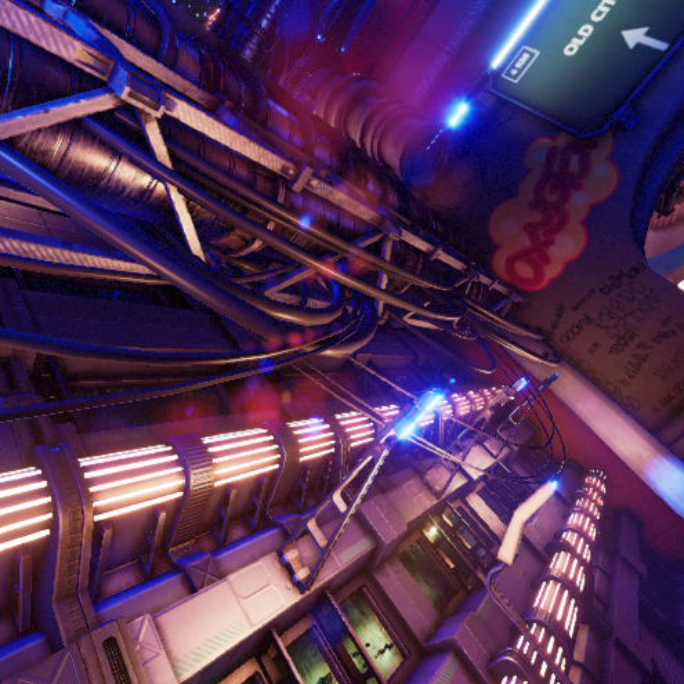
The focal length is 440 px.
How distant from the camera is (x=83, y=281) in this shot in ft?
29.5

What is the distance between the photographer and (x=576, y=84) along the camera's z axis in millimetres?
17873

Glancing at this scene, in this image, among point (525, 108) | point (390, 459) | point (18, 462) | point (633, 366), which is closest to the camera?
point (18, 462)

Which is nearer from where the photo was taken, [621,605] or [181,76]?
[181,76]

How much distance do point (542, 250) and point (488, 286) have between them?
6431 mm

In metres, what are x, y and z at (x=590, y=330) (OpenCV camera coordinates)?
(9.62, -0.53, 18.09)

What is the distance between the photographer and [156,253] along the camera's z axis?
3507 millimetres

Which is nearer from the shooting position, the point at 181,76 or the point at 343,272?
the point at 343,272

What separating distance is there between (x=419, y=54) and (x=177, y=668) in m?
27.8

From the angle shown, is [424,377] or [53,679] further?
[424,377]

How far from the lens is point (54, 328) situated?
663 cm

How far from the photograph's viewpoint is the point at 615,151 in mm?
17721

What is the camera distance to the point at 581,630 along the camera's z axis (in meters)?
10.6

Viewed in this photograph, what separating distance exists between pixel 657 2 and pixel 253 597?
911 inches

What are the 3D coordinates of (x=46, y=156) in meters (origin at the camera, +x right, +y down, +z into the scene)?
(-2.74, -1.72, 3.77)

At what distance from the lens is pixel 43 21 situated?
299 cm

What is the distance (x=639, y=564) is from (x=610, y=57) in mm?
18093

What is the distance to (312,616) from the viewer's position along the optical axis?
21.4ft

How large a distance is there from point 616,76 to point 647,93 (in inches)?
51.2

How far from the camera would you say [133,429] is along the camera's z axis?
6.19 meters

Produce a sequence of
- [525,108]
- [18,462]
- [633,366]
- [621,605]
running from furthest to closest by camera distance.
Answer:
[525,108], [633,366], [621,605], [18,462]

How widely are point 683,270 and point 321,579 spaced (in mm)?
38743

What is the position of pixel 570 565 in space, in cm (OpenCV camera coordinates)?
(494, 485, 1054)
